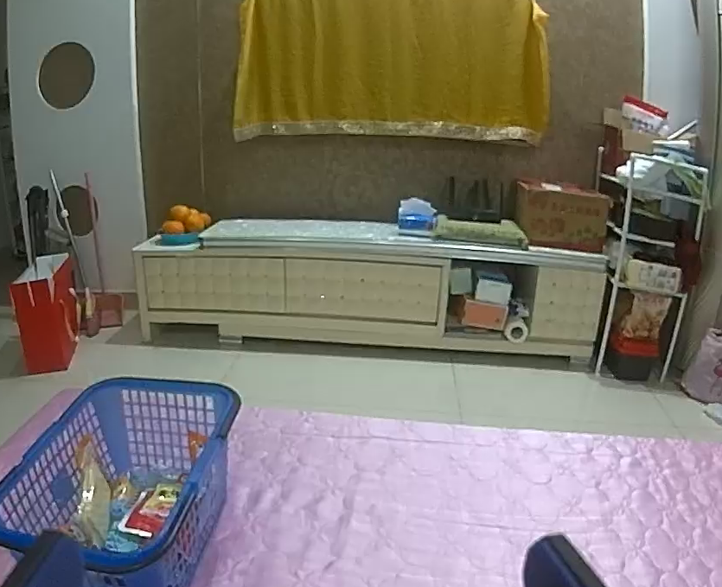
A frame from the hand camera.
- Find the basket. Give the pixel, then the depth in meters.
- 119,574, 0.3 m
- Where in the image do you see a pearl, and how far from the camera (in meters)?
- pearl not found
- From the camera's point of view, is the point at 438,361 more than 4 m away?
- no
